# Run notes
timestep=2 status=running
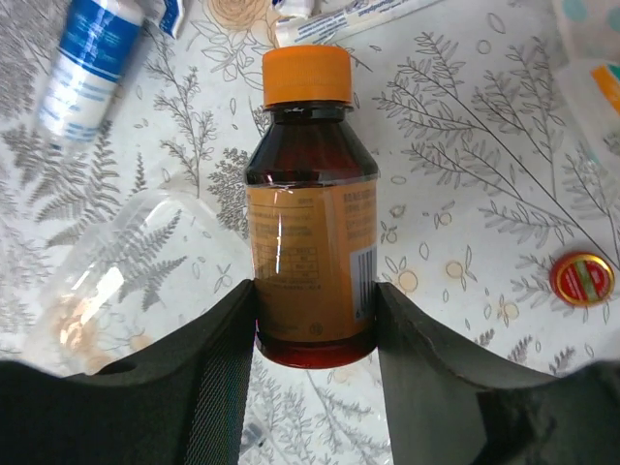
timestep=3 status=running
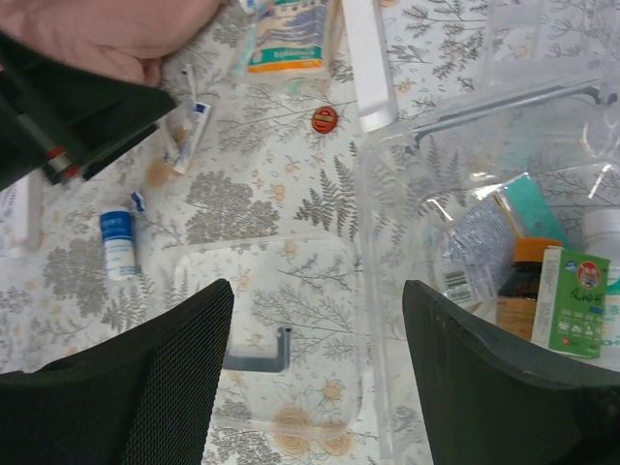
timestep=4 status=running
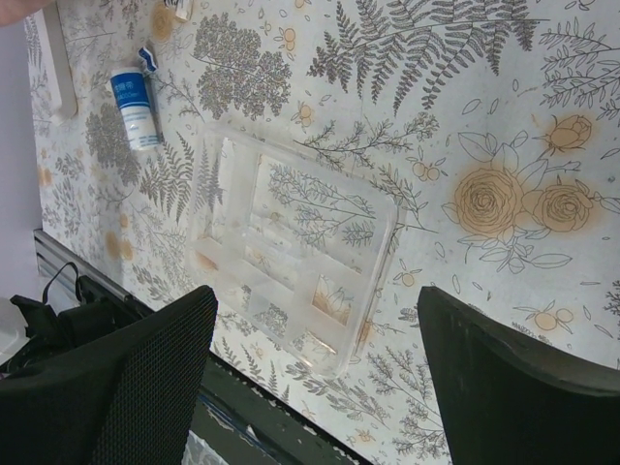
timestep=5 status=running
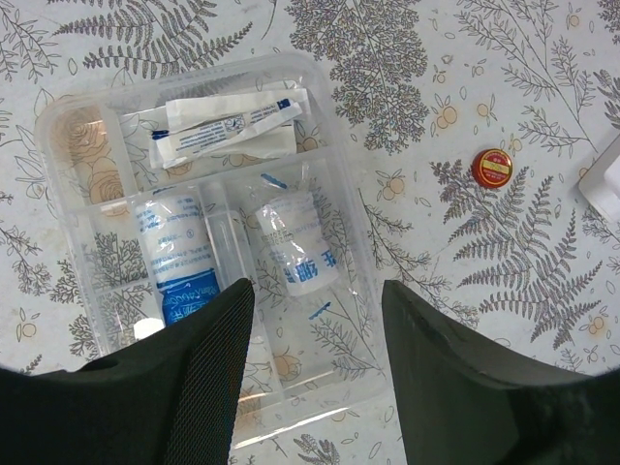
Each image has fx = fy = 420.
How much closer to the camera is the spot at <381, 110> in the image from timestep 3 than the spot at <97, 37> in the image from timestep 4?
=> 0.164 m
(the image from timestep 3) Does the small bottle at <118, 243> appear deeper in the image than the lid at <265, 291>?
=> Yes
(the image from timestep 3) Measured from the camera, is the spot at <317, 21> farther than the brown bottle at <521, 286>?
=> Yes
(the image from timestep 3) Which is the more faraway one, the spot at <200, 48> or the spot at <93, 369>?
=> The spot at <200, 48>
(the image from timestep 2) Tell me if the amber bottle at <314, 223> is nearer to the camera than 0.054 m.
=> No
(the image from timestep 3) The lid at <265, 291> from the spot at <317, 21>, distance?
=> ~0.261 m
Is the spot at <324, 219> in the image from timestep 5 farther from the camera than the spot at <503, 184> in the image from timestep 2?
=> Yes
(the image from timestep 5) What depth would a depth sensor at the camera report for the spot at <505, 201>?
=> ~0.280 m
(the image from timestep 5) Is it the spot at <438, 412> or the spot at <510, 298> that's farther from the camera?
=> The spot at <510, 298>
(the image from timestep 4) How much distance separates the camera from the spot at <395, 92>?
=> ~0.277 m
